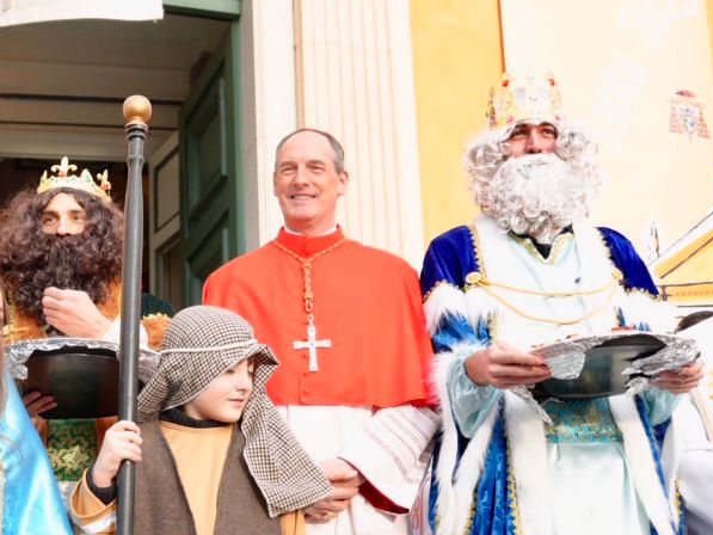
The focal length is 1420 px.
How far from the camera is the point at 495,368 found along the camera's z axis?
150 inches

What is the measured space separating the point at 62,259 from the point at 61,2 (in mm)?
2667

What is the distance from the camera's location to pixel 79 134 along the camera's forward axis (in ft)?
36.6

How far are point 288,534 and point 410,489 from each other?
0.45 meters

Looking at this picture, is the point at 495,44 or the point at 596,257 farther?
the point at 495,44

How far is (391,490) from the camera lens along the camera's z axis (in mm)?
3967

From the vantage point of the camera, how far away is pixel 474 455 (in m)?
4.03

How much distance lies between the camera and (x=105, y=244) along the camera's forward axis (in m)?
4.42

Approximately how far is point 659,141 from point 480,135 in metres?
3.98

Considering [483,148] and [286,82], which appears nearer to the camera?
[483,148]

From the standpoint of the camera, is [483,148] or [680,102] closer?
[483,148]

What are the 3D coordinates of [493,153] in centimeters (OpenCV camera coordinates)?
(42, -35, 453)

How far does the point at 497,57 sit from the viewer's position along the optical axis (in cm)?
808

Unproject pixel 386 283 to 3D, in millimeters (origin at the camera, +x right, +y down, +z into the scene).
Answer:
(87, 51, 4344)

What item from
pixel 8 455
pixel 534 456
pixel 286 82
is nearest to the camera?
pixel 8 455

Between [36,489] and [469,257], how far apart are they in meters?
1.62

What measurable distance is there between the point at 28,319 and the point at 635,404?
1.83 m

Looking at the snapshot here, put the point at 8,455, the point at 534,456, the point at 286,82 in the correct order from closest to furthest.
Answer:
the point at 8,455 < the point at 534,456 < the point at 286,82

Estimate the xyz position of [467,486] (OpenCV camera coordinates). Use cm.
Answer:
(31, 62, 401)

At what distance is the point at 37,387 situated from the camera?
3.71m

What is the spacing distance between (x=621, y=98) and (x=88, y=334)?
4.90 meters

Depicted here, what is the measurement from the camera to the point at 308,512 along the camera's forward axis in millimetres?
3866

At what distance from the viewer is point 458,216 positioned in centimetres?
761
